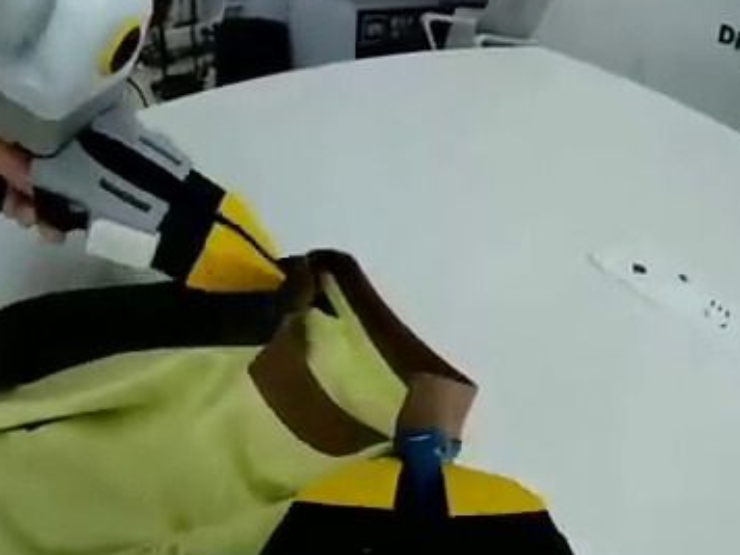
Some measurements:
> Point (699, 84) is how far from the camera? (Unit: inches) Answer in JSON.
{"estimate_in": 64.1}
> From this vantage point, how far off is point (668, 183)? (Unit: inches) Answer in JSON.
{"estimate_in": 13.2}
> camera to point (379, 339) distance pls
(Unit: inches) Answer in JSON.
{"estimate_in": 7.0}
